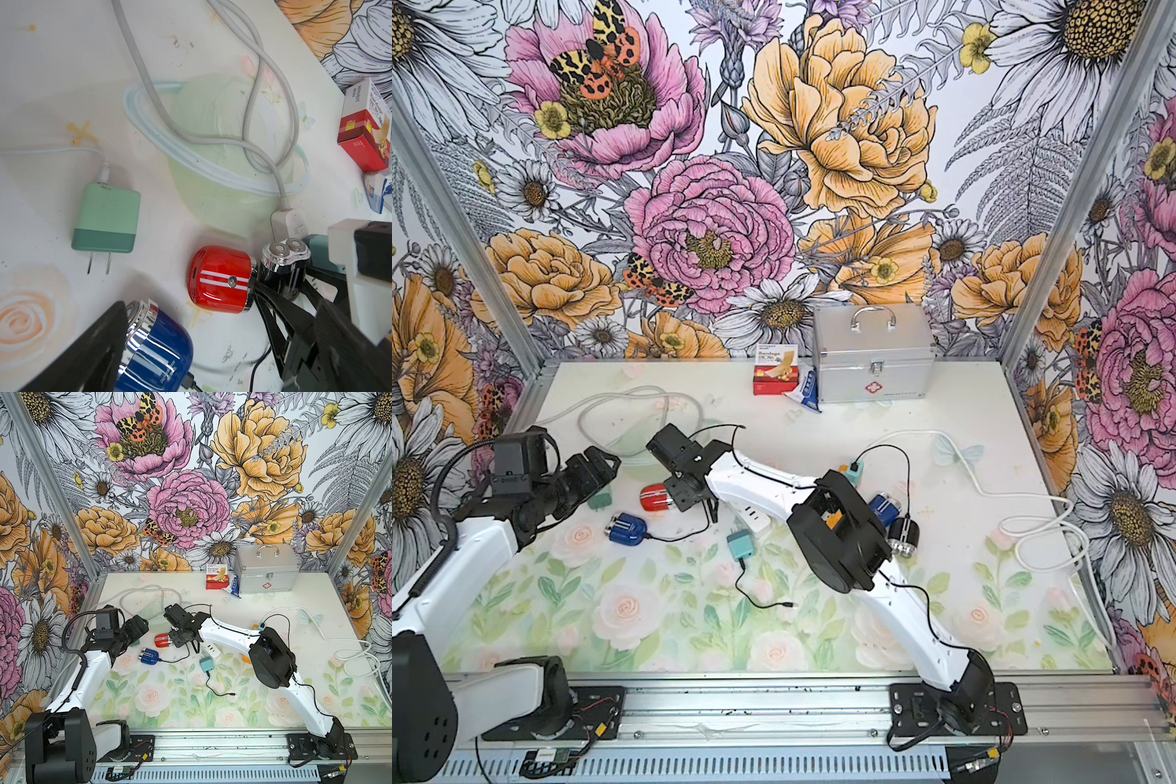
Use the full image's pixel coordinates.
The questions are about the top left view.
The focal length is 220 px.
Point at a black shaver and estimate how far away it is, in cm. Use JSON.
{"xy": [285, 268], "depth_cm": 22.4}
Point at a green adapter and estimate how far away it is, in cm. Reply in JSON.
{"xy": [106, 217], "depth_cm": 16.1}
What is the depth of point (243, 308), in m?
0.213
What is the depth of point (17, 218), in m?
0.154
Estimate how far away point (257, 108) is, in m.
0.302
